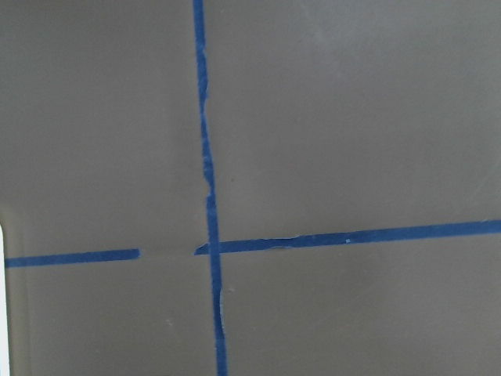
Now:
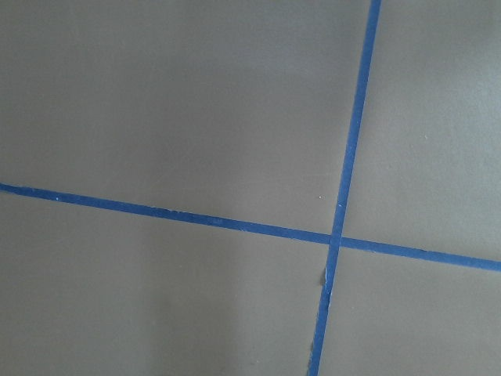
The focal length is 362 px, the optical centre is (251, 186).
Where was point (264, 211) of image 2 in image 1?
out of view
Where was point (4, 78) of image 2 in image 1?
[245, 115]
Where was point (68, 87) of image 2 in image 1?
[325, 102]
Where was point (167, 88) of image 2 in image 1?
[457, 64]
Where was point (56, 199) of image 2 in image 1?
[346, 241]
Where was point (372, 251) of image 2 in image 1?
out of view
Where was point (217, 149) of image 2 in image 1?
out of view
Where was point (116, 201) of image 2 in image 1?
[428, 226]
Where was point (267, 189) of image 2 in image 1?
out of view
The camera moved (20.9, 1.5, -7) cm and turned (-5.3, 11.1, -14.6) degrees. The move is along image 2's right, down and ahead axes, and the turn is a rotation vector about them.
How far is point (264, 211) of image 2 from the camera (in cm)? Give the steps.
Match in image 1: out of view, so can't triangulate
Depth by eye ≈ 36.5 cm
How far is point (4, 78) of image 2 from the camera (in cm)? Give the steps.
Match in image 1: (245, 115)
Lens distortion: small
Without the rotation = (245, 115) rotated by (5.3, -11.1, 14.6) degrees = (197, 70)
Parallax in x = 197 - 4 = 193 px
Pixels from centre = 197 - 251 = -54 px
Depth = (focal length · move right - pixels from centre · move ahead) / parallax = (362 · 20.9 - (-54) · (-7)) / 193 = (7565.8 - 378) / 193 = 7187.8 / 193 = 37.2 cm
